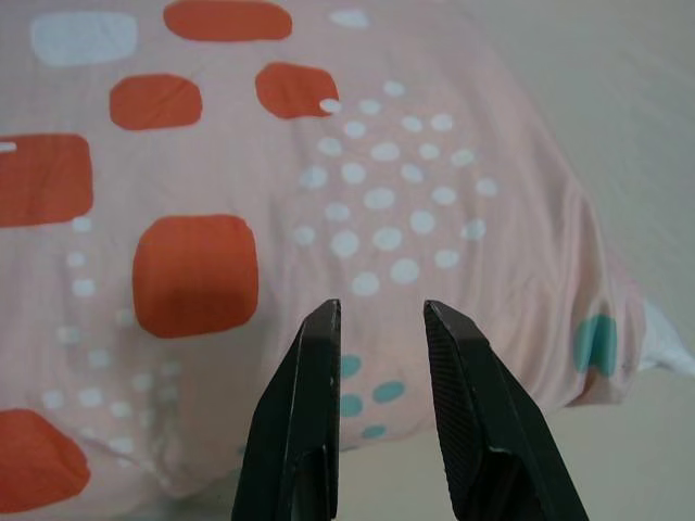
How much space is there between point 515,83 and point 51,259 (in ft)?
0.932

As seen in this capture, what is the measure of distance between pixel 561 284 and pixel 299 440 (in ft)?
0.719

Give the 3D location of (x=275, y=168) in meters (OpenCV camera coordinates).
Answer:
(-0.037, -0.041, 0.220)

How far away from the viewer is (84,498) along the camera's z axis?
19.5 centimetres

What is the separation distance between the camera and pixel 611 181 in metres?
0.456

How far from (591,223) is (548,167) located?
0.040 metres

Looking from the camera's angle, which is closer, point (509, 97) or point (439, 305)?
point (439, 305)

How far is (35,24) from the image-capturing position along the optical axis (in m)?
0.238

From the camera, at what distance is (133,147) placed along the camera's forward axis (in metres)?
0.210

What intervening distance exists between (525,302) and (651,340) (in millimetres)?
75

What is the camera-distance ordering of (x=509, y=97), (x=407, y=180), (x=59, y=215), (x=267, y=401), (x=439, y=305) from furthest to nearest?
1. (x=509, y=97)
2. (x=407, y=180)
3. (x=59, y=215)
4. (x=439, y=305)
5. (x=267, y=401)

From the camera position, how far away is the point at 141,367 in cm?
19.1

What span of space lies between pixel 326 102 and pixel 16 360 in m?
0.188

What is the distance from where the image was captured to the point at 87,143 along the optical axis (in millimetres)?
208

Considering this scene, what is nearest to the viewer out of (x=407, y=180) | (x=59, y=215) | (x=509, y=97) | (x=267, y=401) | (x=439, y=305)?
(x=267, y=401)

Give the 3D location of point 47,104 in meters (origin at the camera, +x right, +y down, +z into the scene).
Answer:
(-0.147, -0.071, 0.213)

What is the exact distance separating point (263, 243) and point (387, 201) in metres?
0.067

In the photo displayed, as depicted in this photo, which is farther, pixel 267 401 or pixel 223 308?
pixel 223 308

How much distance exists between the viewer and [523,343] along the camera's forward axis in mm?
245

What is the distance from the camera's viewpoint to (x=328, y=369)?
0.080 meters

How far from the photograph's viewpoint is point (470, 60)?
287 mm

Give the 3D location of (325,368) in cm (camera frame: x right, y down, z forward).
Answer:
(-0.4, 2.2, 8.1)
